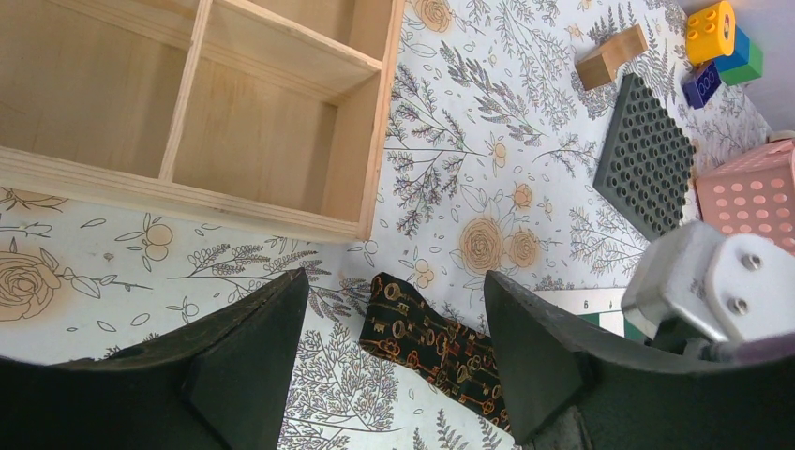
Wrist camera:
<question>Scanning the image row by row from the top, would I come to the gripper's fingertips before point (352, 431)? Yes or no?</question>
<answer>Yes.</answer>
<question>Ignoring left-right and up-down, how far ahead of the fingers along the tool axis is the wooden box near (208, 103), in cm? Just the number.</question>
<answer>8.6</answer>
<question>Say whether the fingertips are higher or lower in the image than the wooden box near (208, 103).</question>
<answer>Lower.</answer>
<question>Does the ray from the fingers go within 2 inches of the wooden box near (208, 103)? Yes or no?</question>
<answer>No.</answer>
